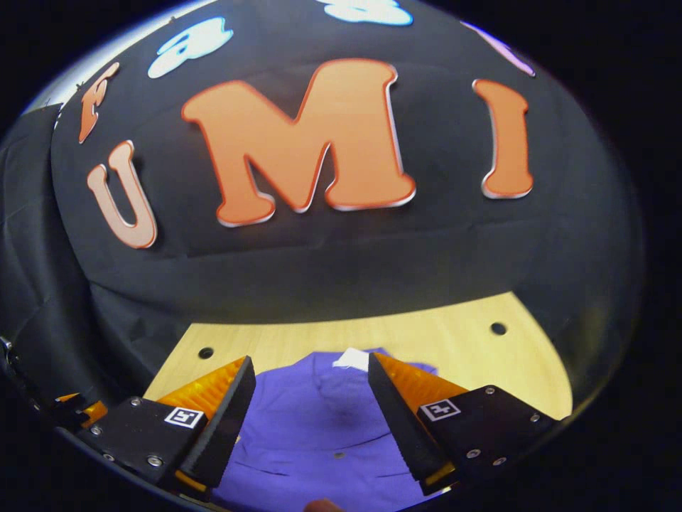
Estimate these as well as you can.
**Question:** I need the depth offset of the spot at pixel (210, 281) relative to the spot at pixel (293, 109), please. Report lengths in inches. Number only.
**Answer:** 9

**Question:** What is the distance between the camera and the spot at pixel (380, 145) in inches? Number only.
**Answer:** 13

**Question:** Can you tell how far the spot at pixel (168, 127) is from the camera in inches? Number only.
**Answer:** 11

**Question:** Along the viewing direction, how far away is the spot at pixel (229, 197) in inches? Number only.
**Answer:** 15

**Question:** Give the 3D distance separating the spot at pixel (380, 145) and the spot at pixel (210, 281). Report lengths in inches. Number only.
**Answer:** 20

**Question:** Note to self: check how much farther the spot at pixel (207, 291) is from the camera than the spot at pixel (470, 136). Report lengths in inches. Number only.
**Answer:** 8

